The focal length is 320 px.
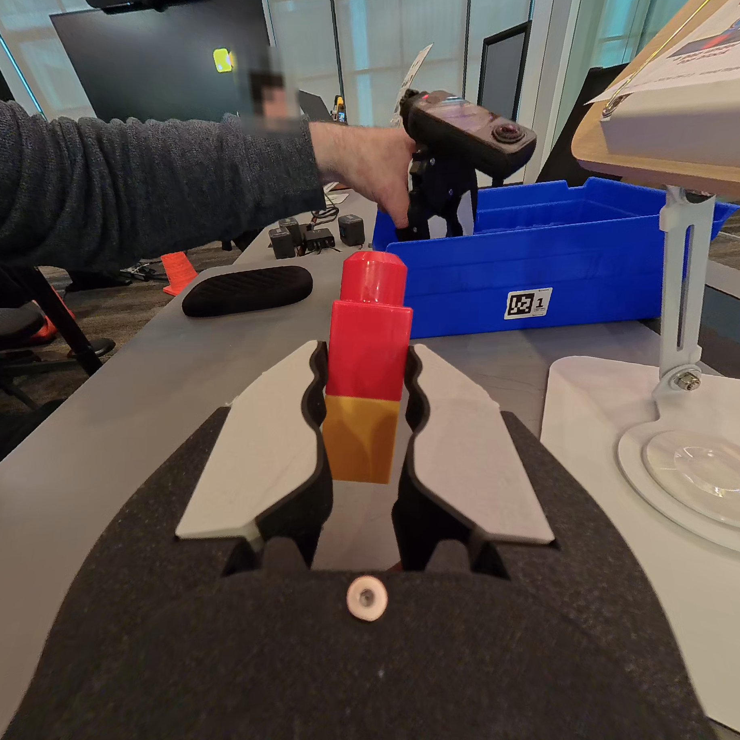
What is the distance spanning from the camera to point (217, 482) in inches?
2.74

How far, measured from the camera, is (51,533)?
0.650 feet

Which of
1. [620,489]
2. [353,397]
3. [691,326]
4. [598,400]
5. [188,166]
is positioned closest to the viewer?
[353,397]

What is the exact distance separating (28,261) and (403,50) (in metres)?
5.252

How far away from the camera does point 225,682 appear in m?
0.040

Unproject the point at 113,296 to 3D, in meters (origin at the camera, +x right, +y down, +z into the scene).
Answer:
(-2.188, -0.621, 2.749)

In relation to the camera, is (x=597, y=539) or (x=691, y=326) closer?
(x=597, y=539)

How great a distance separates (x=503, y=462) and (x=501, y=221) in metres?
0.465

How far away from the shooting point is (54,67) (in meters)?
3.747

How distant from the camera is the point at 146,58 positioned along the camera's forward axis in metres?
2.765

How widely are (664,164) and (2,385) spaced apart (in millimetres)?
2241

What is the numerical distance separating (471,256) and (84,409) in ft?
1.248

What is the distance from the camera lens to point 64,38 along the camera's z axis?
267.7 centimetres

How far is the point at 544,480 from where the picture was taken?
0.239ft

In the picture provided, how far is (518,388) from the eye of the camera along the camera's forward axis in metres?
0.268

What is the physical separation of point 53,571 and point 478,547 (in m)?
0.245

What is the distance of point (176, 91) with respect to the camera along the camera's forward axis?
9.483 feet

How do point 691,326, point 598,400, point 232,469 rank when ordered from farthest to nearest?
point 598,400, point 691,326, point 232,469

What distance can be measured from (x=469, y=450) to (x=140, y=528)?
2.80 inches

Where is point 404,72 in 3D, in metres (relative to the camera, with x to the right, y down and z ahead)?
(0.433, -3.686, 4.097)

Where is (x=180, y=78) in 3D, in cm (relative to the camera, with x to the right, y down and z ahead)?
(-164.8, -253.5, 284.1)

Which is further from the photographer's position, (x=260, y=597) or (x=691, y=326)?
(x=691, y=326)

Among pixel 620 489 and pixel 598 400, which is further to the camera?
pixel 598 400
